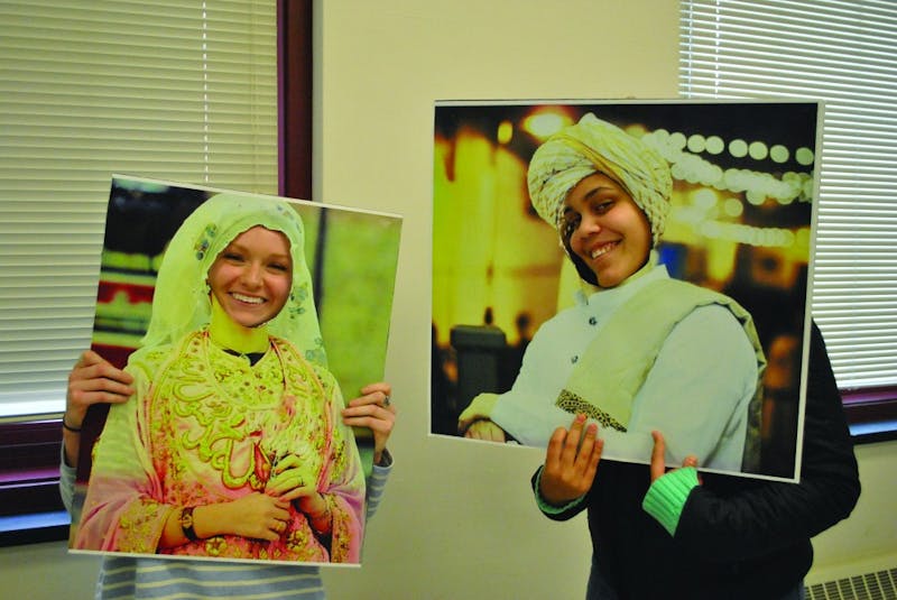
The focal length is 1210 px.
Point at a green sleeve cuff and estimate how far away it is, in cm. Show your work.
Pixel: (669, 497)
Opposite edges: (657, 520), (686, 467)
Apparent size = √((686 - 657)² + (520 - 467)²) = 60 px
Physical size ≈ 10.0 cm
Distance = focal length × physical size / apparent size = 1210 × 10.0 / 60 = 201.7 cm
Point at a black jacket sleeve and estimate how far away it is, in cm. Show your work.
Pixel: (778, 502)
Opposite edges: (709, 561), (843, 411)
Apparent size = √((843 - 709)² + (561 - 411)²) = 201 px
Physical size ≈ 33.1 cm
Distance = focal length × physical size / apparent size = 1210 × 33.1 / 201 = 199.3 cm
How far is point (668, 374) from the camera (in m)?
2.038
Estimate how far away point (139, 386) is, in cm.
198.8
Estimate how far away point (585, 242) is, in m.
2.094
